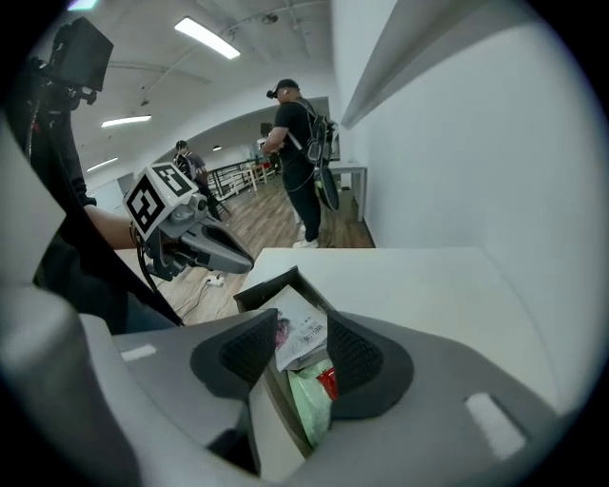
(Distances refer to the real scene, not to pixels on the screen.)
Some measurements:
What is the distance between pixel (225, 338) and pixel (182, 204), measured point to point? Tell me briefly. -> The 3D distance between pixel (225, 338) and pixel (182, 204) comes to 17.9 cm.
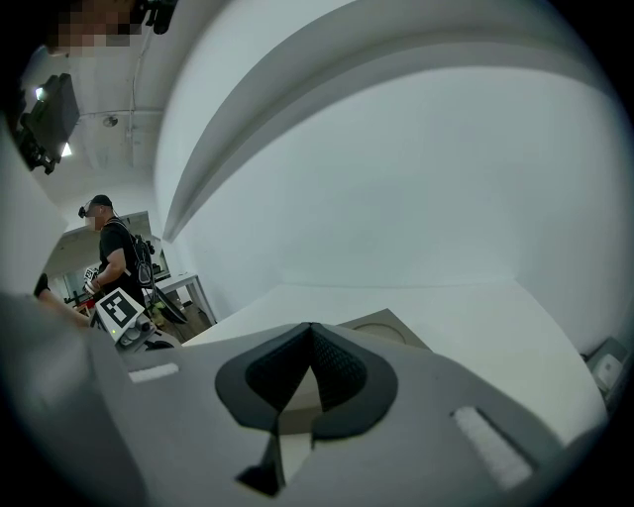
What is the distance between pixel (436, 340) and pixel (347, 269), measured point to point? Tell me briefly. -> The 3D distance between pixel (436, 340) and pixel (347, 269) comes to 30.3 cm.
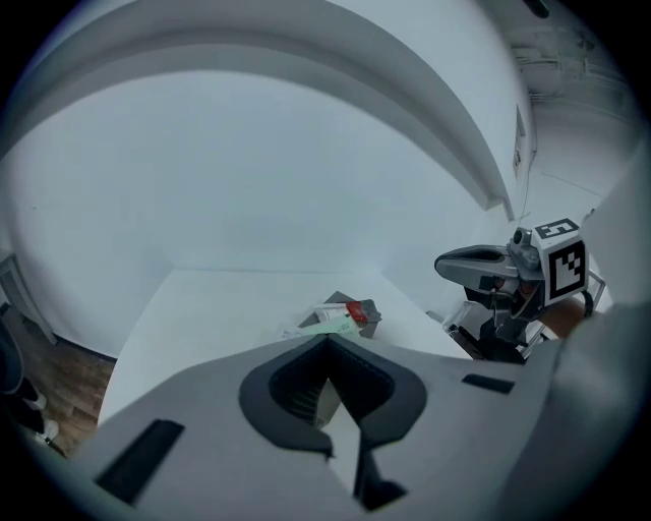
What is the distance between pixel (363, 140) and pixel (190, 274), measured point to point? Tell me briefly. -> The 3D distance between pixel (363, 140) and pixel (190, 274) comes to 66.0 cm.
